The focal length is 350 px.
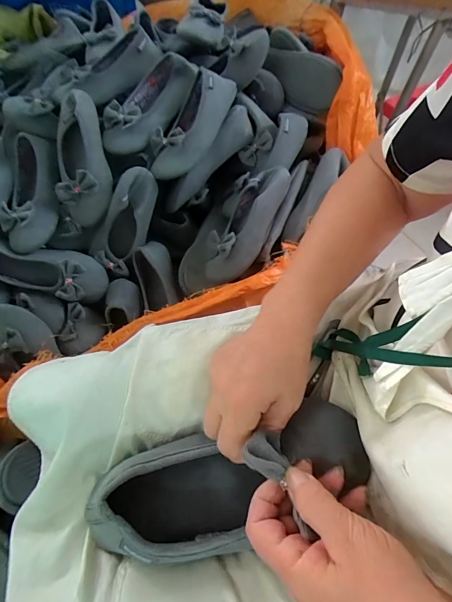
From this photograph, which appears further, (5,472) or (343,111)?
(343,111)

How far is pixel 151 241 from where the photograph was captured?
0.733m

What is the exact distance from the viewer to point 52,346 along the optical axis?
64.0cm

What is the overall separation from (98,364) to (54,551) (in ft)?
0.527

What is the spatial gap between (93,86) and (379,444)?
82.1 cm

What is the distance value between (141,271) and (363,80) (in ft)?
1.855

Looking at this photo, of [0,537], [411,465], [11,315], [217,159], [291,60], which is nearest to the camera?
[411,465]

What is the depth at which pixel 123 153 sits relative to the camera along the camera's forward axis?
2.211 feet

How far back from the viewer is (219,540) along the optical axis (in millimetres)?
270

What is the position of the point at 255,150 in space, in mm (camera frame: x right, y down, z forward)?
(58, -300, 704)

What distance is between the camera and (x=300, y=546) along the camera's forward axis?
224 millimetres

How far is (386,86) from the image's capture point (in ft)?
3.739

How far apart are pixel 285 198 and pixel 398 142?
35.4 centimetres

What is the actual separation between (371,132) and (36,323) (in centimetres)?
74.2

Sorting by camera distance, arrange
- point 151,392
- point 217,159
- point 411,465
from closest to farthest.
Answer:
point 411,465
point 151,392
point 217,159

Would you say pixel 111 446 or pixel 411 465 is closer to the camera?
pixel 411 465

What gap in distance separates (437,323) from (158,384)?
0.234 m

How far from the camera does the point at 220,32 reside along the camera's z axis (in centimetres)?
75.9

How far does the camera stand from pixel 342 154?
27.32 inches

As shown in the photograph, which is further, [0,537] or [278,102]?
[278,102]

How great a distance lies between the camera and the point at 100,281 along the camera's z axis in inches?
26.45

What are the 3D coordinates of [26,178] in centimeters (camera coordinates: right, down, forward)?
(-41.5, -25.4, 73.7)

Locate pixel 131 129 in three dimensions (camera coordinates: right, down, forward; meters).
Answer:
(-0.179, -0.323, 0.667)
